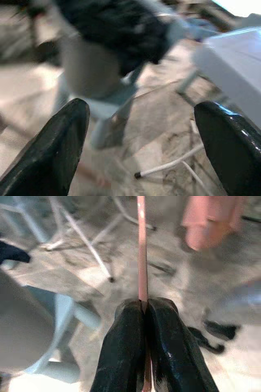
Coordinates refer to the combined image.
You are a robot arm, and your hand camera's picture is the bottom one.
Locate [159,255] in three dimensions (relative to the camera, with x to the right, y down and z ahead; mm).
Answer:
(186, -249, 1070)

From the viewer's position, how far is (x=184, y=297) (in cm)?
90.5

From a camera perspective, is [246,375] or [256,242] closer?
[246,375]

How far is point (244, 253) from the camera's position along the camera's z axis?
1.00 m

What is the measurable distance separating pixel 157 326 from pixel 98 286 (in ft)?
3.20

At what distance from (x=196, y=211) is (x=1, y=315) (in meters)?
0.81

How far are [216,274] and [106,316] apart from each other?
0.68 metres

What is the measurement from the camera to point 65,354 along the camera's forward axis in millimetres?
846

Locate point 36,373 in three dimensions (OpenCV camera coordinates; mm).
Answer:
(-337, 284, 580)

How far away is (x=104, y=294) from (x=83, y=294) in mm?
137

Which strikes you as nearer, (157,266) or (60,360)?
(60,360)

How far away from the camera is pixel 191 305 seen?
87.9 centimetres

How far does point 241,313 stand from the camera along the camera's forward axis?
1.200 ft

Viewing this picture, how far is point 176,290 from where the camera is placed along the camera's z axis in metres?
0.93

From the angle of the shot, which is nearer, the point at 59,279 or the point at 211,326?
the point at 211,326

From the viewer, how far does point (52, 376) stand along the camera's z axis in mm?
665

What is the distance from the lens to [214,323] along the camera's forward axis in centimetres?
48.3

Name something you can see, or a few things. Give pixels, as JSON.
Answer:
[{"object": "pink hanger", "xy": [141, 248]}]
